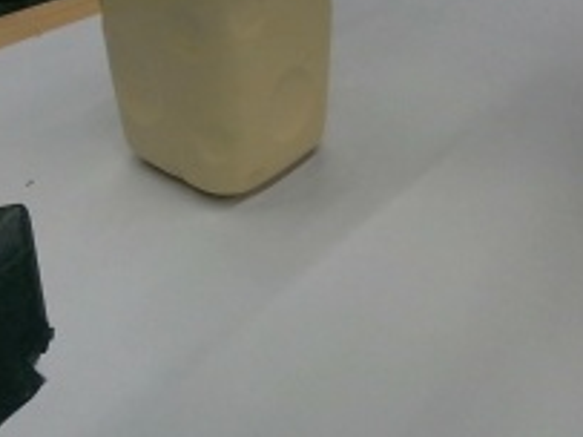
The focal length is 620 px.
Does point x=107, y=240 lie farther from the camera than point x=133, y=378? yes
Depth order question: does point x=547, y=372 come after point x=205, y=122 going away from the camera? no
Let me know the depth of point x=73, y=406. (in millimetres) approximately 207 mm
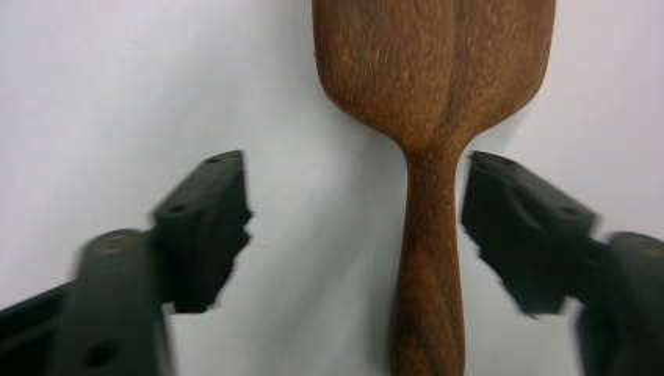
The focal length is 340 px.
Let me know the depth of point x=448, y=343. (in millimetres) approximately 128 mm
